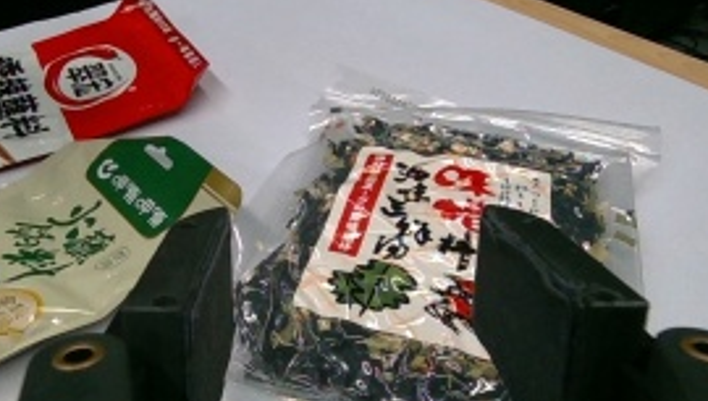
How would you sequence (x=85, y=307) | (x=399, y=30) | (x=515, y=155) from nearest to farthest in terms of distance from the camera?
1. (x=85, y=307)
2. (x=515, y=155)
3. (x=399, y=30)

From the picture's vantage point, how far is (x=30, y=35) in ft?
1.484

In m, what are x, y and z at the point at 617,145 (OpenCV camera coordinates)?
(0.142, -0.030, 0.322)

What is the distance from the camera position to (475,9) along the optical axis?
1.591ft

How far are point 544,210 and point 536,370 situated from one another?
0.208 m

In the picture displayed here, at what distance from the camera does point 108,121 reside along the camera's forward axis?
0.348 m

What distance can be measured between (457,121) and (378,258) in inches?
4.84

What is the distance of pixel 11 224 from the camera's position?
281 millimetres

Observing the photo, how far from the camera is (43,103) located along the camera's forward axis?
366 mm

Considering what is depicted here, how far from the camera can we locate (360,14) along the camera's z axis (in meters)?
0.478

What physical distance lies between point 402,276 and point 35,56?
1.127 feet

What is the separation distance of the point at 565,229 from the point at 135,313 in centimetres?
23.7

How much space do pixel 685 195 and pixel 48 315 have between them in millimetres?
317

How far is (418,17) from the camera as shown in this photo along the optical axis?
47.2 centimetres

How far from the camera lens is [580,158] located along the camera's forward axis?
12.29 inches

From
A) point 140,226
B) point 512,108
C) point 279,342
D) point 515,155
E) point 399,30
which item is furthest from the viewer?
point 399,30

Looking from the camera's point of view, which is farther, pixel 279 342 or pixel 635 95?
pixel 635 95

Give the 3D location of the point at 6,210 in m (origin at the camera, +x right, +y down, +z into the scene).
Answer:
(-0.188, 0.006, 0.293)

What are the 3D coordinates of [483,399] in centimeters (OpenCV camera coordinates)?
(4.6, 7.1, 20.5)

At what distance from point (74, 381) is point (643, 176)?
12.69 inches

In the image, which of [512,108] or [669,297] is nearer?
[669,297]

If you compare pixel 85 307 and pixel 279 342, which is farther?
pixel 85 307

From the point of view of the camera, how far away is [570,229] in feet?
0.890
